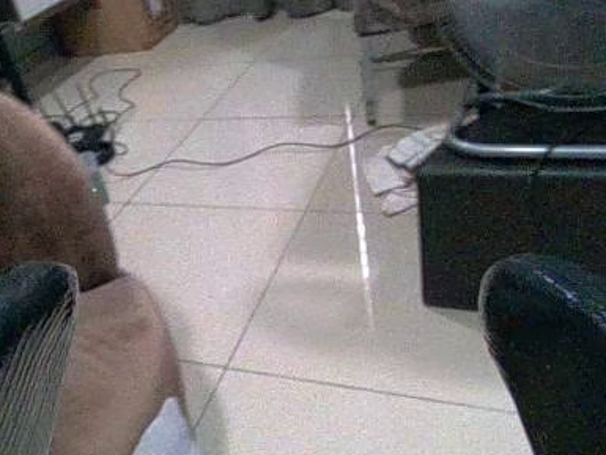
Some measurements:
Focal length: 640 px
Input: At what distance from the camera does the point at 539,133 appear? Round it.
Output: roughly 112cm
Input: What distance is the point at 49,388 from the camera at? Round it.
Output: roughly 9cm
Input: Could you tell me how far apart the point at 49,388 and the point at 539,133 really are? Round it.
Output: roughly 113cm
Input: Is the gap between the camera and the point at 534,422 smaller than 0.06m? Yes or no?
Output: no
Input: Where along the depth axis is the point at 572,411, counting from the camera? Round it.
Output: roughly 8cm
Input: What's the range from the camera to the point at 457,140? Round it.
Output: roughly 114cm
